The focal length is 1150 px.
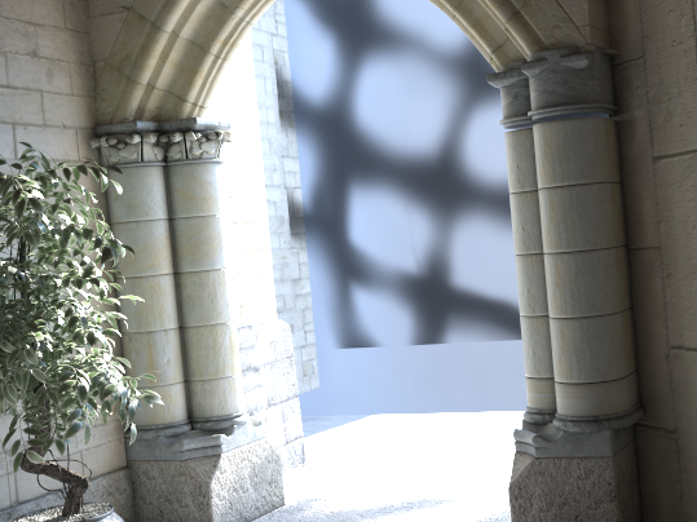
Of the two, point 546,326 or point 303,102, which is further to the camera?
point 303,102

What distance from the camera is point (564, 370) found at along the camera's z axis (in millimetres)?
4014

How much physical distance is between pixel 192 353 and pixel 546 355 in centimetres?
156

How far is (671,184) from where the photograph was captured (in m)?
3.90

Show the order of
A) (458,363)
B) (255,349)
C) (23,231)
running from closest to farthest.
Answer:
1. (23,231)
2. (255,349)
3. (458,363)

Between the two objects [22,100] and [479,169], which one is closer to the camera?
[22,100]

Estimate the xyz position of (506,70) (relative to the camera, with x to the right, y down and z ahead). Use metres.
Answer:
(0.59, -0.71, 4.23)

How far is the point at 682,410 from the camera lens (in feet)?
13.0

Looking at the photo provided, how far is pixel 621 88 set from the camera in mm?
4151

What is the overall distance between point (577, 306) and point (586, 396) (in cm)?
32

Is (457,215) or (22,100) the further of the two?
(457,215)

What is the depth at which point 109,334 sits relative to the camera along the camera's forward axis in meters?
3.76

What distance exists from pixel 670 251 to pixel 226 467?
2.06 meters

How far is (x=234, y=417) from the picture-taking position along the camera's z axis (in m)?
4.93

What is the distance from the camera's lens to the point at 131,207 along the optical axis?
481 cm

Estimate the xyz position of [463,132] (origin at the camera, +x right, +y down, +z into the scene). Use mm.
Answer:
(620, -691, 6141)

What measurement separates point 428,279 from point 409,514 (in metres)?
1.79

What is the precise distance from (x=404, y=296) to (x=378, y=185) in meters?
0.63

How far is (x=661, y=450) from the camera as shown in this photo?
4.10m

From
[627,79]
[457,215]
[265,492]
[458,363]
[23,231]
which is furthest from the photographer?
[458,363]

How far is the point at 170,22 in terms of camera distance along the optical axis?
472 centimetres

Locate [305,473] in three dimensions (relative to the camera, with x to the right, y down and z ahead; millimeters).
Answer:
(-217, 1095, 5899)

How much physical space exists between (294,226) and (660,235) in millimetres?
2997
